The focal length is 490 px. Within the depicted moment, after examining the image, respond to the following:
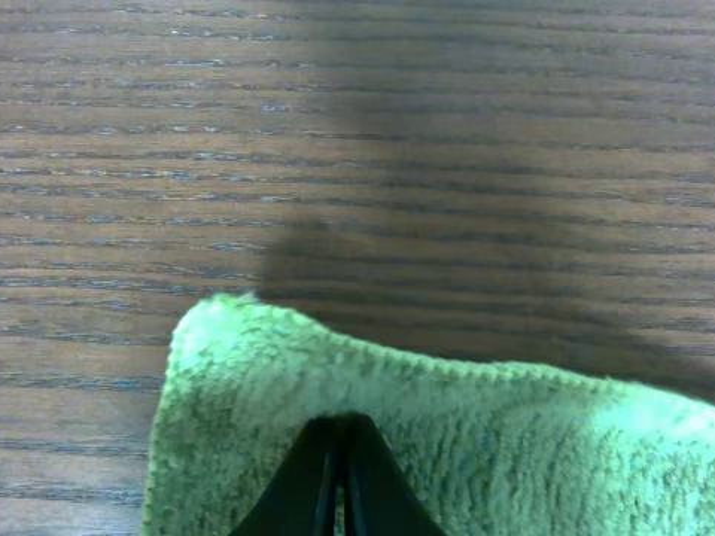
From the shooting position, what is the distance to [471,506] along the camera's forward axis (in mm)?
95

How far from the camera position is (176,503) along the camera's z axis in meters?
0.09

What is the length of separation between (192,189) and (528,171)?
78mm

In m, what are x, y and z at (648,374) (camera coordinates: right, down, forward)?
(0.062, 0.023, 0.106)

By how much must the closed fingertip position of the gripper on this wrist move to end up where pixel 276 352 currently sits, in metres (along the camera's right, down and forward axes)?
(-0.011, -0.017, 0.000)

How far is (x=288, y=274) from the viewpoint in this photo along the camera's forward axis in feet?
0.35

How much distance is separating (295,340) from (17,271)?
0.214 ft

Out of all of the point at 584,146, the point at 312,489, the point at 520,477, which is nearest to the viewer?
the point at 312,489

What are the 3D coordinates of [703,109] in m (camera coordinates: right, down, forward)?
(0.084, -0.038, 0.120)

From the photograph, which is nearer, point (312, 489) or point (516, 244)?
point (312, 489)

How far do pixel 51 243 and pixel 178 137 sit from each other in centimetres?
3.7

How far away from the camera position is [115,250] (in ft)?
0.34

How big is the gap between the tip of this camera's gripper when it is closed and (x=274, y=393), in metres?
0.01

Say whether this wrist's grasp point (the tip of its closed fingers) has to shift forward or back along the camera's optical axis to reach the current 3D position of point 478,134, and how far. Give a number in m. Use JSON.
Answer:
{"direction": "forward", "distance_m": 0.020}

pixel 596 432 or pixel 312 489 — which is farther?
pixel 596 432

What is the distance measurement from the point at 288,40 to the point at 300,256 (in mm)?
55

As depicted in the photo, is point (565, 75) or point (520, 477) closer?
point (520, 477)

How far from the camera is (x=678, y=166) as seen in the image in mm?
117

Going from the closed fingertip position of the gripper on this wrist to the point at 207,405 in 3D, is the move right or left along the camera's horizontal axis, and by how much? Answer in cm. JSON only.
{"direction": "left", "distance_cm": 2.4}

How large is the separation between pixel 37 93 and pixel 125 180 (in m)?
0.03

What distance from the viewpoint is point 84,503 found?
0.310 ft

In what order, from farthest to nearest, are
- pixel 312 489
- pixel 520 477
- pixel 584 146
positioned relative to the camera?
1. pixel 584 146
2. pixel 520 477
3. pixel 312 489

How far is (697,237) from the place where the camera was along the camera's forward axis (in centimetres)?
11.3

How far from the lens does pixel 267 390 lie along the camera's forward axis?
0.312 feet

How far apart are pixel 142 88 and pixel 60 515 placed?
9.6 centimetres

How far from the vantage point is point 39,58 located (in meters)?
0.11

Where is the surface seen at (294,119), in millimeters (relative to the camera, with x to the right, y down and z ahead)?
(-15, -35, 114)
